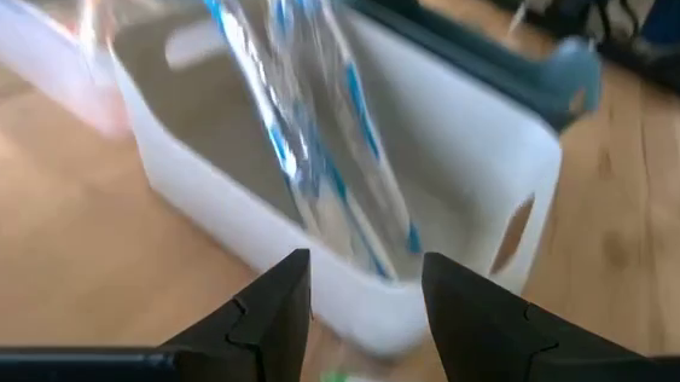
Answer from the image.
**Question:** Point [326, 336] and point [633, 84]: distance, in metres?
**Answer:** 0.597 m

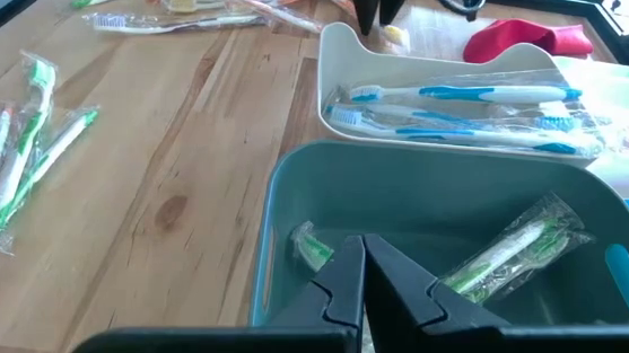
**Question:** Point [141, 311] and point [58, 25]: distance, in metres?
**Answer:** 0.349 m

